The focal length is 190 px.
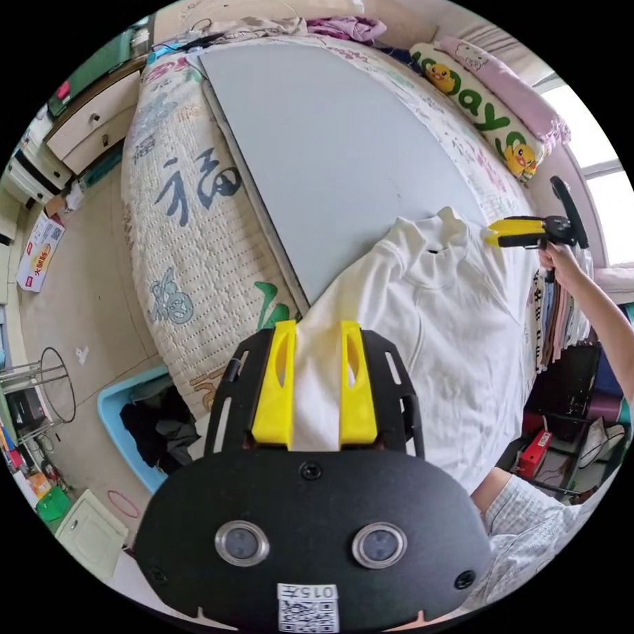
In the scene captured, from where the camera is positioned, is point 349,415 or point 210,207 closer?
point 349,415

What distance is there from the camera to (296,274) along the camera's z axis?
0.632 feet

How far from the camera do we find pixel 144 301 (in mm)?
167

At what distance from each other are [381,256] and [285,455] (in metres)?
0.183

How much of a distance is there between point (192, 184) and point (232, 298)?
0.506 feet

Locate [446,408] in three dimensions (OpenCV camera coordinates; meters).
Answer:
(0.201, 0.141, 0.242)

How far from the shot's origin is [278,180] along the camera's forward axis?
0.609 ft

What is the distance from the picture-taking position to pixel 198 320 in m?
0.177

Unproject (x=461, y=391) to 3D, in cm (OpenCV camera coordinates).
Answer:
(23.8, 12.2, 25.3)

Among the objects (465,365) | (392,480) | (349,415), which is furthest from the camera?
(465,365)

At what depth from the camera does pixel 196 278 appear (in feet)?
0.578

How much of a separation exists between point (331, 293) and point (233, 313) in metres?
0.099

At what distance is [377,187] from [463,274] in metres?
0.189

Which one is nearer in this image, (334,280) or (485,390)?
(334,280)

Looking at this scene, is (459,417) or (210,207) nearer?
(210,207)

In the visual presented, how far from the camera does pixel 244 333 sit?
18.4cm

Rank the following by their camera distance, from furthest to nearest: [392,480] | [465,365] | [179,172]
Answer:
[465,365], [179,172], [392,480]

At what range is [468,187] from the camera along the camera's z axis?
29.6 centimetres

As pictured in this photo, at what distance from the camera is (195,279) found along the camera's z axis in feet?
0.577

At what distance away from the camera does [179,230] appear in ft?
0.558

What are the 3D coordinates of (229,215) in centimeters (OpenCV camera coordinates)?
(-9.5, -11.1, 18.2)

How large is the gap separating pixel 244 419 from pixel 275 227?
0.177 metres

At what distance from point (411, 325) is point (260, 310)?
0.556 ft
